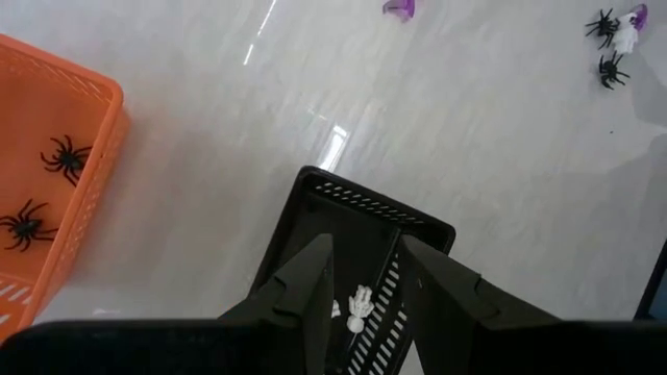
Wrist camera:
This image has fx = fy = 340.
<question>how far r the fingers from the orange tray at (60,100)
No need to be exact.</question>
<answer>219 millimetres</answer>
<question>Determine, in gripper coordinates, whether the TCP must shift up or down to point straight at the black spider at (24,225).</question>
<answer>down</answer>
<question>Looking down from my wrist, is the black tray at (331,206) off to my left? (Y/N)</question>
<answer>Y</answer>
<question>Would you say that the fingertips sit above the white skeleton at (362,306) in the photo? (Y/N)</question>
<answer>Y</answer>
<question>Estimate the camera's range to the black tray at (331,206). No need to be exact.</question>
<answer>253 millimetres</answer>
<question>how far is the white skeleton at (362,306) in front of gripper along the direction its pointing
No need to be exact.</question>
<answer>114 millimetres</answer>
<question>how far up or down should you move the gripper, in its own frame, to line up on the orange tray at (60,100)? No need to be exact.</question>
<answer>37 millimetres up</answer>
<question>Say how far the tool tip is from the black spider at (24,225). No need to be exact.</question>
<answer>226 millimetres</answer>
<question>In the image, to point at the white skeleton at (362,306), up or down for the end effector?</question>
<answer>down</answer>
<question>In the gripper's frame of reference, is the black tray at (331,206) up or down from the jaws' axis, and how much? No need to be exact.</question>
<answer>42 millimetres down</answer>
